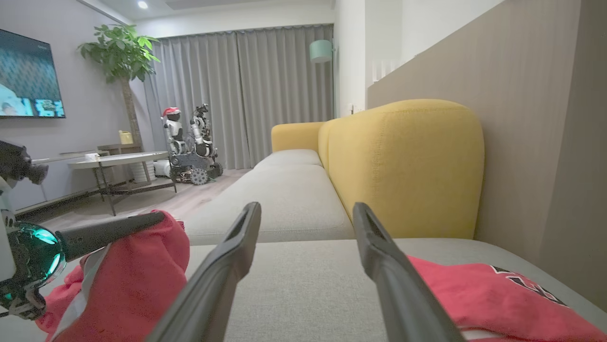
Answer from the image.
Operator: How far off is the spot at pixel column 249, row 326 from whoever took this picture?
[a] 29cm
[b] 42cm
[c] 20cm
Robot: [a] 29cm
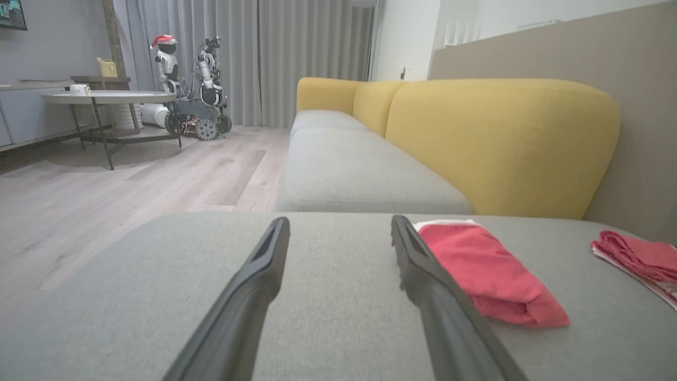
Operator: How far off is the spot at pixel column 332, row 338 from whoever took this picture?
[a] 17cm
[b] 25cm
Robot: [b] 25cm
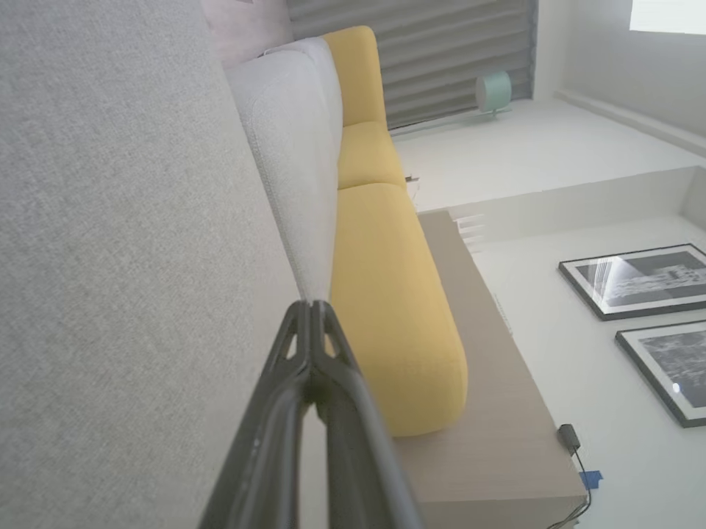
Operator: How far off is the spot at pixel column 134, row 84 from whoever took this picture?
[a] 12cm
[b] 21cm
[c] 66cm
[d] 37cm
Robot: [b] 21cm
